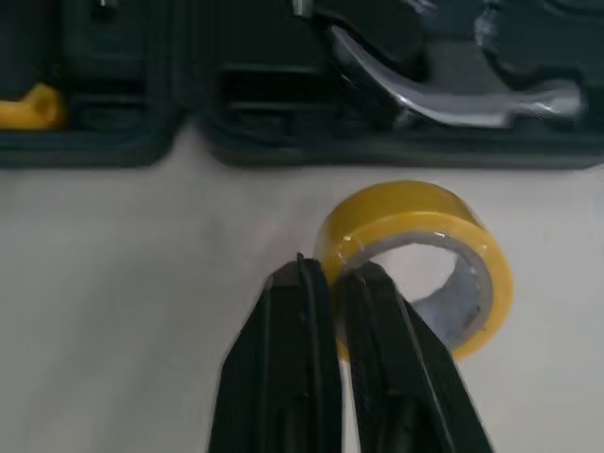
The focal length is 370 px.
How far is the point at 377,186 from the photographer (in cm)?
9.5

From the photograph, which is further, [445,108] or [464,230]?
[445,108]

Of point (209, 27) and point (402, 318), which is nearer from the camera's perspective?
point (402, 318)

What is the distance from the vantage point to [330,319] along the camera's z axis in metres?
0.069

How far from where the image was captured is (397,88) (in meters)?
0.137

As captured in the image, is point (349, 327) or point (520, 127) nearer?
point (349, 327)

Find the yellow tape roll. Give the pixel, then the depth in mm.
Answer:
[416,221], 84 mm

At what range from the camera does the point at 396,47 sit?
0.468ft

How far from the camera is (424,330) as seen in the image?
0.071 m

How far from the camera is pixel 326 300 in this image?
74 mm

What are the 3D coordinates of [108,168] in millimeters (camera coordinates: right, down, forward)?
(-72, -21, 135)

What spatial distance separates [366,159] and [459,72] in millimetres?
52

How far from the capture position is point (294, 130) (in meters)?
0.134

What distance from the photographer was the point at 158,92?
4.96 inches

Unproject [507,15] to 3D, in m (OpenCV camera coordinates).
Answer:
(0.087, -0.090, 0.155)

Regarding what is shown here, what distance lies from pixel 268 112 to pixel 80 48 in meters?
0.070

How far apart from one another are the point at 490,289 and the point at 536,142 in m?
0.084

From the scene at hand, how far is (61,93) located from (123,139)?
35mm
